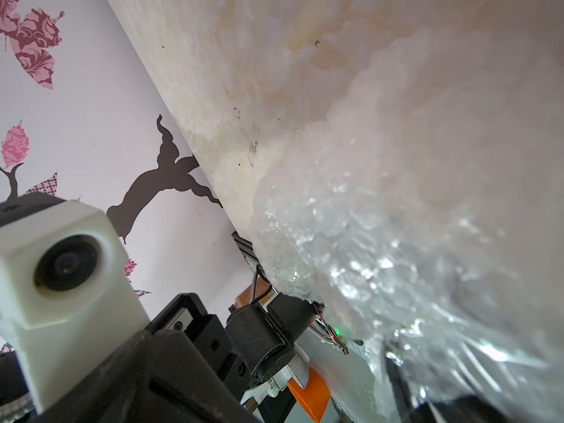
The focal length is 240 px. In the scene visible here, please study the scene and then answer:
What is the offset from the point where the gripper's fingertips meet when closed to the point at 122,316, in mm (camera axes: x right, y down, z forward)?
(-69, -4, 9)

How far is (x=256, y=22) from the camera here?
0.587 ft

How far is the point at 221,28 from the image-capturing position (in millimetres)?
216

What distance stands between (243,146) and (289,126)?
0.378 ft

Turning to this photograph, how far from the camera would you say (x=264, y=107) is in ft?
0.75

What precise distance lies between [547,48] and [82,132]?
2.122 ft

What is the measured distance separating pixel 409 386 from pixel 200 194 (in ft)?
1.95

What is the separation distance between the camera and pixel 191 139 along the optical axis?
0.48 metres

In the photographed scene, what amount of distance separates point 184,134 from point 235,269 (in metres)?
0.36

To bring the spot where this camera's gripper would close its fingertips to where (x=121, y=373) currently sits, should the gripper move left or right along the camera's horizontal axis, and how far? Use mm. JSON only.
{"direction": "left", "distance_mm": 47}

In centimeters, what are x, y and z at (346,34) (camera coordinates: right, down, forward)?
(3.6, -9.2, 13.1)

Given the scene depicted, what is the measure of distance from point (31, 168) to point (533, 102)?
0.68 meters

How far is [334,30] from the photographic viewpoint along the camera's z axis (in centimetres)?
13.5

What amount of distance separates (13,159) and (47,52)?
0.20 metres

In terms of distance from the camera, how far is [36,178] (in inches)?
17.31

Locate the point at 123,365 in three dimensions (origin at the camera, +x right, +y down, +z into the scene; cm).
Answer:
(-5.0, 4.5, 7.4)

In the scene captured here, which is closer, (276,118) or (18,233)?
(18,233)

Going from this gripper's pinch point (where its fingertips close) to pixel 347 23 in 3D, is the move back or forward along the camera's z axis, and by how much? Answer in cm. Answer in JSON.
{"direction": "forward", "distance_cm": 3.2}

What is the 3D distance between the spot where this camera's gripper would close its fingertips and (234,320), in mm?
261

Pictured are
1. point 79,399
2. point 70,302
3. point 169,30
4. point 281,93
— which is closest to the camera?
point 79,399

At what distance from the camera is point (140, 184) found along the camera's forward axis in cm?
53.6

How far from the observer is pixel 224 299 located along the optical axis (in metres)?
0.67

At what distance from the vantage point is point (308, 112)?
0.18m

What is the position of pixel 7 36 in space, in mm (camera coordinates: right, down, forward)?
(-501, -297, 404)

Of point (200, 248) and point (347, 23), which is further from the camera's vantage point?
point (200, 248)

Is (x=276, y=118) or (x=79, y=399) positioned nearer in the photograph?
(x=79, y=399)

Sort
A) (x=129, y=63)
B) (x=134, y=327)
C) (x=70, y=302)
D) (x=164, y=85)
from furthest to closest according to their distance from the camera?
(x=129, y=63) → (x=164, y=85) → (x=134, y=327) → (x=70, y=302)
